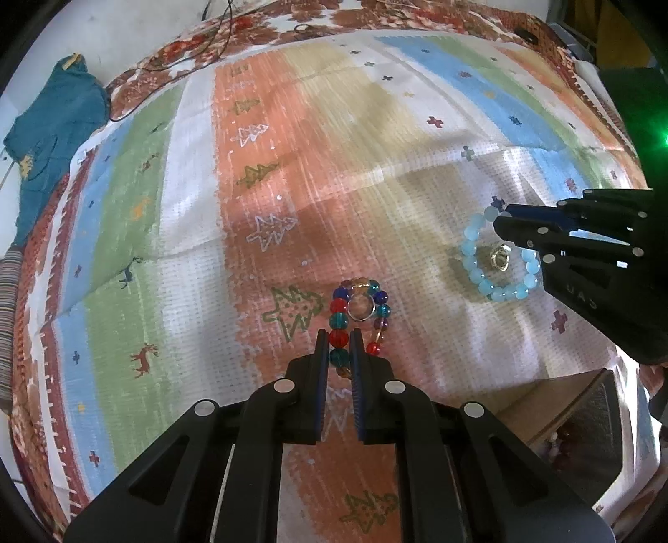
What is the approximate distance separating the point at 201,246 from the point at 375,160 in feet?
0.536

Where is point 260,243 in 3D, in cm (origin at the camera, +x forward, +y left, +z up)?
(18.7, 5.9, 2.4)

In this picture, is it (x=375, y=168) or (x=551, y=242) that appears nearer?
(x=551, y=242)

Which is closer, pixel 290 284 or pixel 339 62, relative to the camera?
pixel 290 284

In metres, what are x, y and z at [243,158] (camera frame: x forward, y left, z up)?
(0.220, 0.092, 0.114)

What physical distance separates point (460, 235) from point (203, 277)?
19.8 centimetres

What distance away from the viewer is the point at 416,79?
259 millimetres

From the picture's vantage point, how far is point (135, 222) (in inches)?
7.97

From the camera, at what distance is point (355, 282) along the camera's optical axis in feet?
0.567

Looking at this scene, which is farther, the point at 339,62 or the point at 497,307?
the point at 339,62

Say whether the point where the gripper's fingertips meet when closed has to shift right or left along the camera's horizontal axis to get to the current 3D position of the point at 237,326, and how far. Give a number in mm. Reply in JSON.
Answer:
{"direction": "left", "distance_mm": 68}

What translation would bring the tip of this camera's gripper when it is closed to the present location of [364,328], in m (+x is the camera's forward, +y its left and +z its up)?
(0.031, -0.017, 0.001)

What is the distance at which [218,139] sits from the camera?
23.4 cm

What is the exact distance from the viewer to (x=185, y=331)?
16.2cm

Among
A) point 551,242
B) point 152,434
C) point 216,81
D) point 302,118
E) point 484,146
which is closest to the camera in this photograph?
point 551,242

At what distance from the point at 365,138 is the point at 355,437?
0.243 meters

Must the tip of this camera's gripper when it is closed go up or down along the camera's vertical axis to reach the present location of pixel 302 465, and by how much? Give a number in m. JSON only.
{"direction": "down", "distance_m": 0.082}

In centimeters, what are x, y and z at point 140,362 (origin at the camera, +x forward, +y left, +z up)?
(15.4, 16.1, -7.1)

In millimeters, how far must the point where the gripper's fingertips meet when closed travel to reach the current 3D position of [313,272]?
62

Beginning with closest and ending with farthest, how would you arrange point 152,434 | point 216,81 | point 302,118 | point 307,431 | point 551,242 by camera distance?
point 307,431
point 551,242
point 152,434
point 302,118
point 216,81

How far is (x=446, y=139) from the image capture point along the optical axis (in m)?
0.210

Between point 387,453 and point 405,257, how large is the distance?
0.133 metres

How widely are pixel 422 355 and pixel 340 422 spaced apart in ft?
0.220

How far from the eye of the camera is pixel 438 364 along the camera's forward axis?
0.151m

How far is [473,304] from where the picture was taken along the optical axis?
162 mm

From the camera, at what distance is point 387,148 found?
0.685 feet

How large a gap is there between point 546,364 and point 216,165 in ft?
1.121
